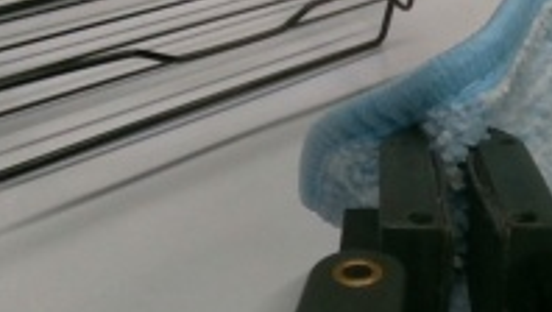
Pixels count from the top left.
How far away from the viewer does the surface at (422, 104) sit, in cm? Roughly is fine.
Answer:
Roughly 11 centimeters.
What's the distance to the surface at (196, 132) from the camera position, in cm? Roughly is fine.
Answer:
Roughly 28 centimeters.
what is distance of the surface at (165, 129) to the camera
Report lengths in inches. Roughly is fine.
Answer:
Roughly 11 inches.
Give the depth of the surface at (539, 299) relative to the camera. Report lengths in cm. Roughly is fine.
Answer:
Roughly 7 centimeters.
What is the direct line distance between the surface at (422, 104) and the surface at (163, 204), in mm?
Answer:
Roughly 168 millimeters.
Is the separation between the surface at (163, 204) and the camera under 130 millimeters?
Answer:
Nope.
